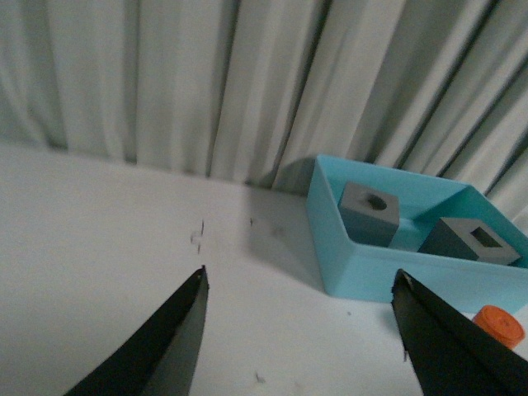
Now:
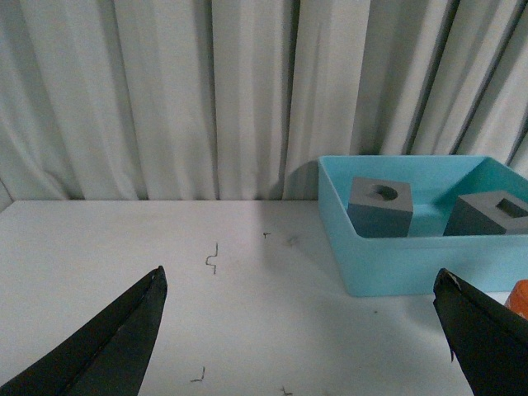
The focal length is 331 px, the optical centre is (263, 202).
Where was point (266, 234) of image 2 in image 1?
[252, 221]
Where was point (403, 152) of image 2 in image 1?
[396, 165]
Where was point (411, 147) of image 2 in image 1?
[404, 162]
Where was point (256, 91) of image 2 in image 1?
[270, 77]
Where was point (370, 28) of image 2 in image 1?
[393, 40]
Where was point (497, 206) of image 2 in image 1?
[472, 233]
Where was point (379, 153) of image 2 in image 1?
[374, 162]
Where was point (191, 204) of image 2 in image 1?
[181, 177]
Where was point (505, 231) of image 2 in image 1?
[477, 257]
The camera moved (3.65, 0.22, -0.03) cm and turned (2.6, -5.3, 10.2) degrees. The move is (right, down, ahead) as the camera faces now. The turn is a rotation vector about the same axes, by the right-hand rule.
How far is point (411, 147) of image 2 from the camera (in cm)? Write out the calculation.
In image 1: (404, 162)
Lens distortion: small
Corrected for the turn = (404, 162) rotated by (-2.6, 5.3, -10.2) degrees = (432, 148)
Shift in x = 432 − 411 = 21 px
Pixels from centre = 432 − 263 = 169 px
Depth = (focal length × move right − pixels from centre × move ahead) ÷ shift = (331 × 3.65 − 169 × (-0.03)) ÷ 21 = (1208.15 − (-5.07)) ÷ 21 = 1213.22 ÷ 21 = 57.8 cm
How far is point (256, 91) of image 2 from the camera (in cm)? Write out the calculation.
In image 1: (270, 77)
Lens distortion: small
Corrected for the turn = (270, 77) rotated by (-2.6, 5.3, -10.2) degrees = (280, 91)
Shift in x = 280 − 256 = 24 px
Pixels from centre = 280 − 263 = 17 px
Depth = (focal length × move right − pixels from centre × move ahead) ÷ shift = (331 × 3.65 − 17 × (-0.03)) ÷ 24 = (1208.15 − (-0.51)) ÷ 24 = 1208.66 ÷ 24 = 50.4 cm
